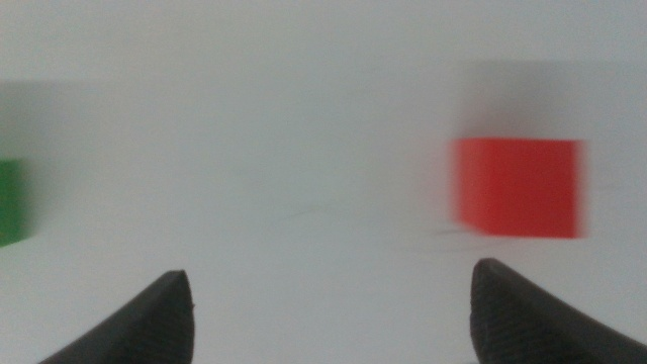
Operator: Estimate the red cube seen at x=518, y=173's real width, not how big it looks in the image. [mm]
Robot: Roughly 44 mm.
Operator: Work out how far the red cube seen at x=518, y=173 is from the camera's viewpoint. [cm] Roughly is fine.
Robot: 20 cm or so.
